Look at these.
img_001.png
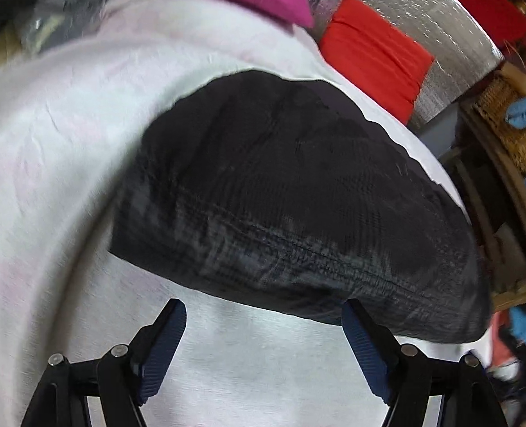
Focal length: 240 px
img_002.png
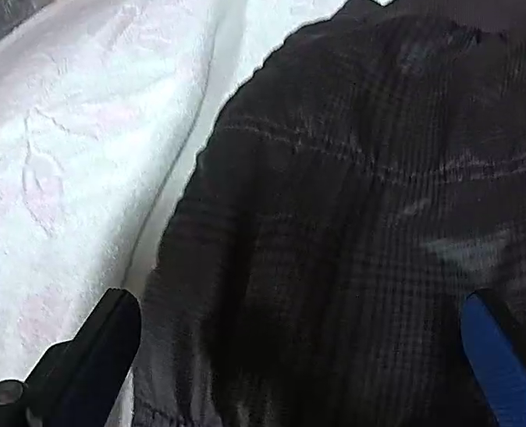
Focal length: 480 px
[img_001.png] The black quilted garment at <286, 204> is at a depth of 5.4 in.
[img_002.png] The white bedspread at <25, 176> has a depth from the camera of 11.8 in.
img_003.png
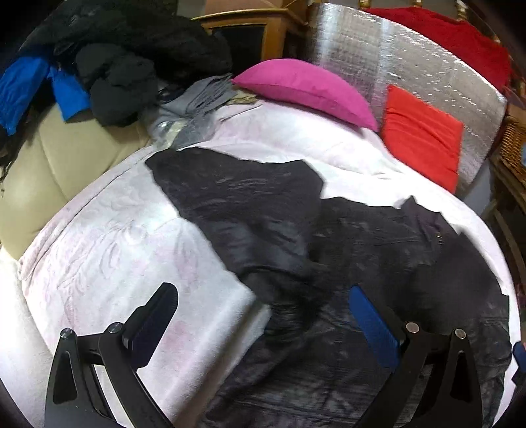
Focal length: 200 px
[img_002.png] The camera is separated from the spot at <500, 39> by 7.8 in.
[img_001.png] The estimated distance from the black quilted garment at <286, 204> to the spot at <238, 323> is 3.3 in.
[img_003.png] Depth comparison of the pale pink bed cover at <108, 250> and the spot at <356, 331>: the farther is the pale pink bed cover at <108, 250>.
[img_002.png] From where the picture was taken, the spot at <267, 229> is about 6.1 in away.
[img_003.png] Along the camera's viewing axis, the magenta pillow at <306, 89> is 15.9 in out.
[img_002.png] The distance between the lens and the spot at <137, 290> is 8.8 in.
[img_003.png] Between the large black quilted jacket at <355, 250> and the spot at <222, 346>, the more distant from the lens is the large black quilted jacket at <355, 250>.
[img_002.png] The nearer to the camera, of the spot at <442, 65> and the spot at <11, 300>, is the spot at <442, 65>.
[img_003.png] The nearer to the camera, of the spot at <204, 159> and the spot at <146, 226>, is the spot at <146, 226>.
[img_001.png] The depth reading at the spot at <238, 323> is 5.8 in.
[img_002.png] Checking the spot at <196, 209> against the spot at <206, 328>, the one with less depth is the spot at <206, 328>.
